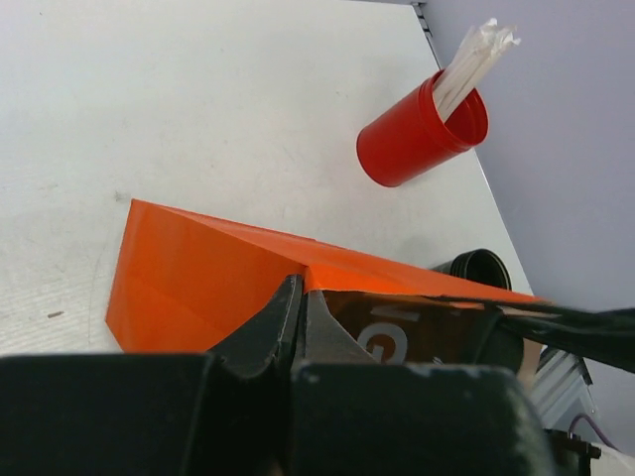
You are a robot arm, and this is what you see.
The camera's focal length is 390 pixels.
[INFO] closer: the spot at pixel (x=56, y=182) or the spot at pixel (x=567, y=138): the spot at pixel (x=56, y=182)
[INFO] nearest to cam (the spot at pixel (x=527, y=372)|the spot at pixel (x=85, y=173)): the spot at pixel (x=527, y=372)
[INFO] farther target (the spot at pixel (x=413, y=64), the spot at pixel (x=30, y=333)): the spot at pixel (x=413, y=64)
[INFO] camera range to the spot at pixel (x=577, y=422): 71.2 centimeters
